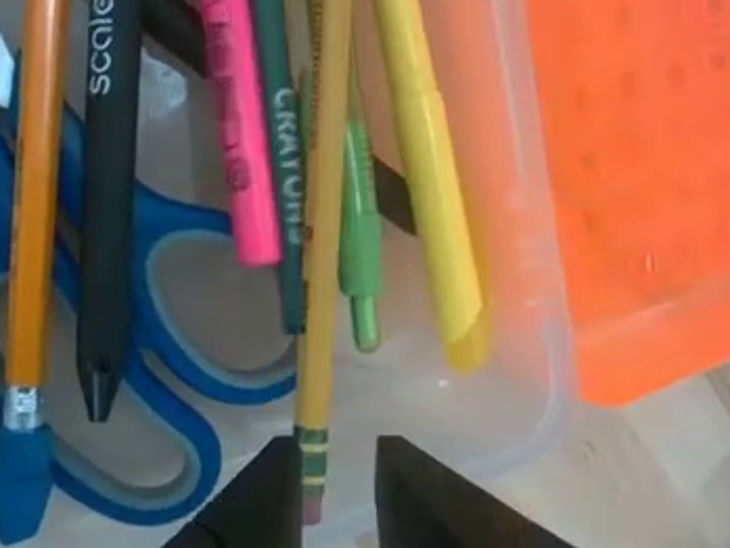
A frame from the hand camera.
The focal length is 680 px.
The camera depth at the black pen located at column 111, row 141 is 0.130m.
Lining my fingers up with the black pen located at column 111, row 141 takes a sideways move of 0.042m left.
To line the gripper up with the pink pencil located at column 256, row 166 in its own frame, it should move 0.014m left and 0.042m up.
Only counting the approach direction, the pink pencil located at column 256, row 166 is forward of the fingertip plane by 0.042m.
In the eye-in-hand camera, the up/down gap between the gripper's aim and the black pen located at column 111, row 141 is 0.047m up.
